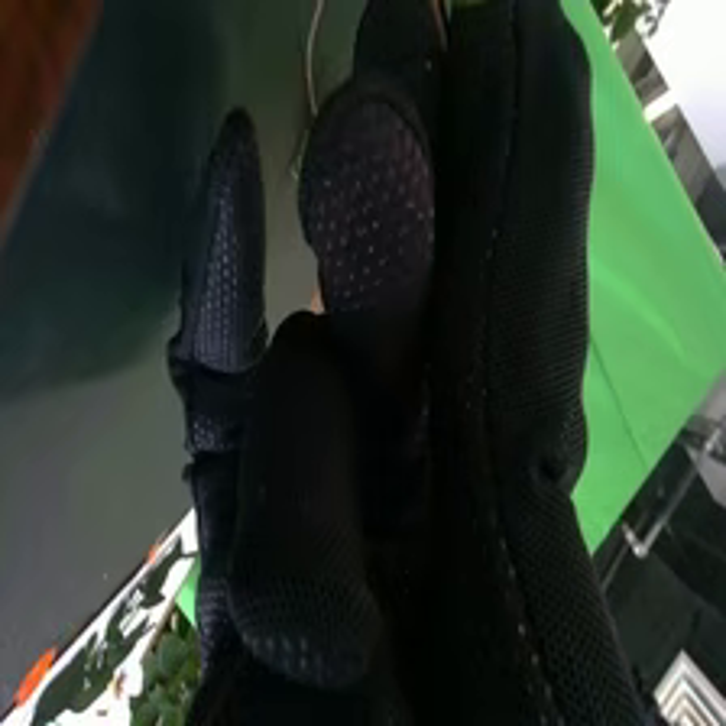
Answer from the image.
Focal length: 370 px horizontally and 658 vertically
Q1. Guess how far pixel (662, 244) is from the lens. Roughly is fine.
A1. 1.2m

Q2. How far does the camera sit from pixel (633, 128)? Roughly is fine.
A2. 1.2m

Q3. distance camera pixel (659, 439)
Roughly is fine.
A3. 1.3m

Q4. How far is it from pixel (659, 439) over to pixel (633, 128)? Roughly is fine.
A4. 0.6m

